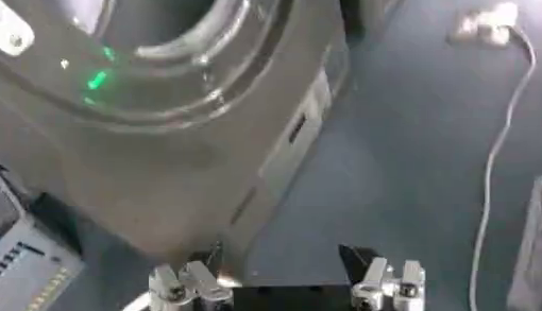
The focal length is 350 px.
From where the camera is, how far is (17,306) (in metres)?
0.706

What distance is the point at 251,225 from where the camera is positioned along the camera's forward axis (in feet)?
2.226

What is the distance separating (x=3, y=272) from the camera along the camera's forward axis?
65.6 cm

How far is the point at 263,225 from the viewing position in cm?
71.5

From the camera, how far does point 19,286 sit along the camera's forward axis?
694 millimetres

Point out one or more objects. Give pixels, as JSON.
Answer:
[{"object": "white cable", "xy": [489, 175]}]

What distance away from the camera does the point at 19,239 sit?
25.86 inches

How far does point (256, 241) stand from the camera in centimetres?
70.2

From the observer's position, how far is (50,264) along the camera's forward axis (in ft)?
2.423
